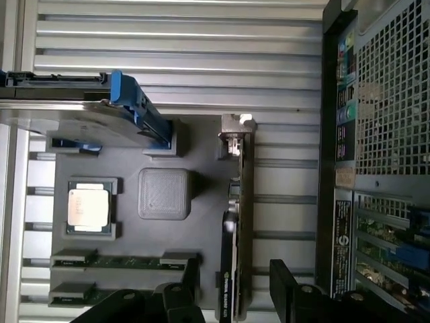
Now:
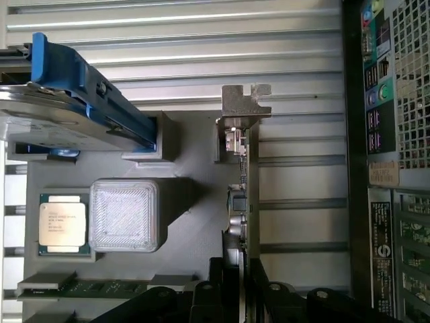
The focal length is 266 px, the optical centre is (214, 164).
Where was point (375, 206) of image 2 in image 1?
[339, 203]
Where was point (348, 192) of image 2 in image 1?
[318, 191]
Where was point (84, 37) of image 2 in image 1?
[106, 46]
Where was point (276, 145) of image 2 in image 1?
[264, 148]
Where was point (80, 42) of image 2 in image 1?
[104, 49]
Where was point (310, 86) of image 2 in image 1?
[295, 101]
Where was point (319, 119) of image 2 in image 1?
[300, 129]
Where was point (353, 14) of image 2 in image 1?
[332, 45]
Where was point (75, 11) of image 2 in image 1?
[98, 23]
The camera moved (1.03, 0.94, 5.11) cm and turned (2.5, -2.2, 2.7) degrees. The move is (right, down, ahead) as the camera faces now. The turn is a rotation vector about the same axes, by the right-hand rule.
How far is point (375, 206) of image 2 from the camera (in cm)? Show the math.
Same point in image 1: (339, 203)
Lens distortion: small
Without the rotation = (339, 203) rotated by (-2.5, 2.2, -2.7) degrees = (355, 209)
Parallax in x = 355 - 375 = -20 px
Pixels from centre = 355 - 214 = 141 px
Depth = (focal length * move right - pixels from centre * move ahead) / parallax = (266 * 1.03 - 141 * 5.11) / (-20) = (273.98 - 720.51) / (-20) = -446.53 / (-20) = 22.3 cm
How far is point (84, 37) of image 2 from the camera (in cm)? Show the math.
Same point in image 1: (106, 46)
Lens distortion: small
Without the rotation = (106, 46) rotated by (-2.5, 2.2, -2.7) degrees = (115, 66)
Parallax in x = 115 - 84 = 31 px
Pixels from centre = 115 - 214 = -99 px
Depth = (focal length * move right - pixels from centre * move ahead) / parallax = (266 * 1.03 - (-99) * 5.11) / 31 = (273.98 - (-505.89)) / 31 = 779.87 / 31 = 25.2 cm
